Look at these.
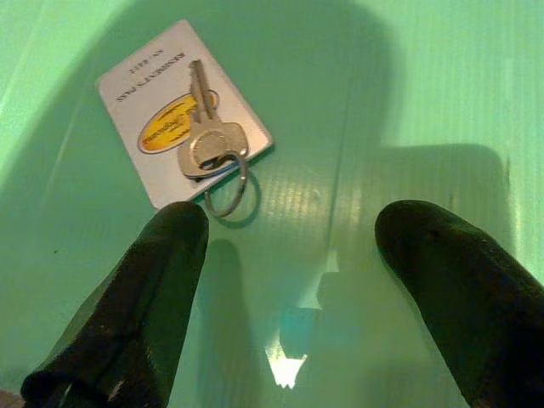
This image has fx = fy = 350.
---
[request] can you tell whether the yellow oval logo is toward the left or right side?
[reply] Left
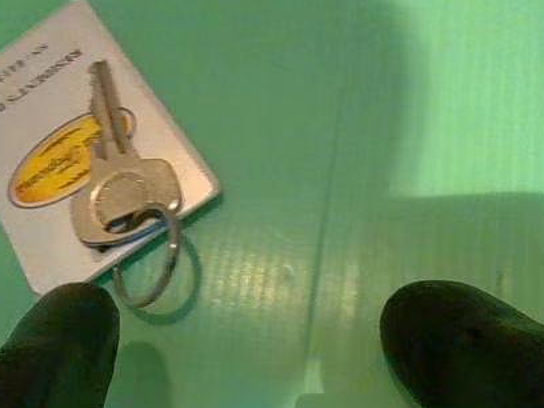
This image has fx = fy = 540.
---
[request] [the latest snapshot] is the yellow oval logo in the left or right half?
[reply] Left
